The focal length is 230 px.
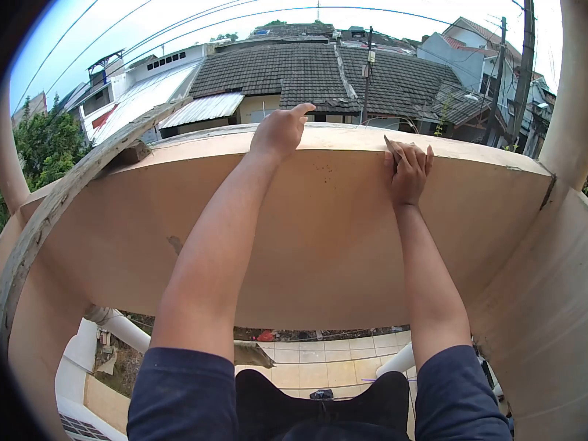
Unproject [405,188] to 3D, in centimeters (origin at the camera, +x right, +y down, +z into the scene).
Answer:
(21.4, -6.3, 39.5)

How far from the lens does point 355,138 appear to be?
0.448 m

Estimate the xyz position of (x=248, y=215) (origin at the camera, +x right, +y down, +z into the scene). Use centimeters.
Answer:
(-5.6, -0.6, 26.9)

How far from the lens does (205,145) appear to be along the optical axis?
47.2cm

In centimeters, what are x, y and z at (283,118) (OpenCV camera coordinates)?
(-2.1, -17.2, 35.4)

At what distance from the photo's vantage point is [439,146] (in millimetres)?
437

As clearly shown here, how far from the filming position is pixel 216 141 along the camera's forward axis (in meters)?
0.488

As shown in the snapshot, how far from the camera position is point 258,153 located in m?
0.330

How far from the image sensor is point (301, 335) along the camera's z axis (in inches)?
137.76

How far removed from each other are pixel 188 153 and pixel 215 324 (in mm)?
383

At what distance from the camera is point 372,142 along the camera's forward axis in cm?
43.1

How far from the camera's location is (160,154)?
0.472 metres

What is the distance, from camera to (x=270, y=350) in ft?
10.572
